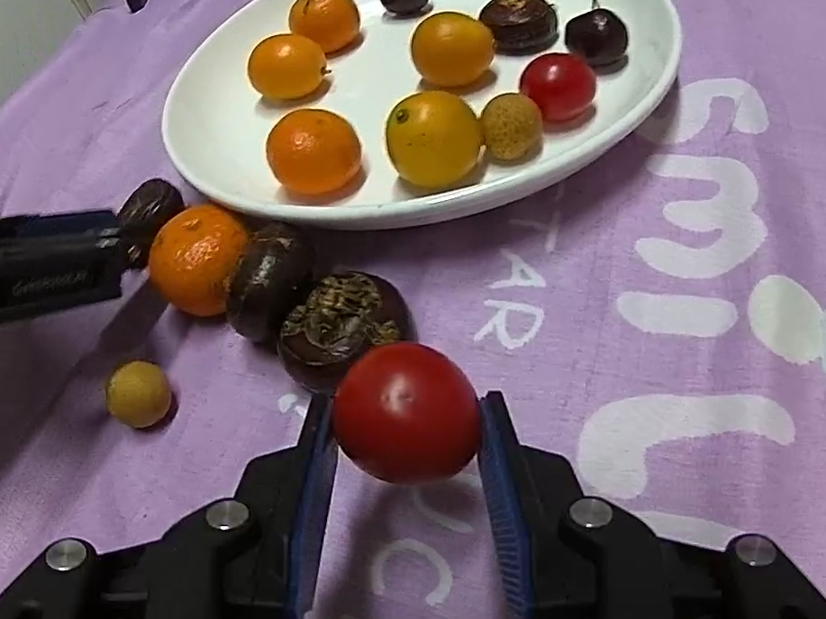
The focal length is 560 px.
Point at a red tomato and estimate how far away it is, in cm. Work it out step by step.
Position in the image: (405, 413)
Opposite edges: (331, 419), (479, 406)
Apparent size = √((479 - 331)² + (419 - 406)²) = 149 px
Physical size ≈ 3.1 cm
Depth = focal length · physical size / apparent size = 560 · 3.1 / 149 = 11.7 cm
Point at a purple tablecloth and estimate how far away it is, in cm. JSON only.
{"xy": [824, 113], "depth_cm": 19.6}
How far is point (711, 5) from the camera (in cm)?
26.6
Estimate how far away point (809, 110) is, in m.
0.200
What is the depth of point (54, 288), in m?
0.147
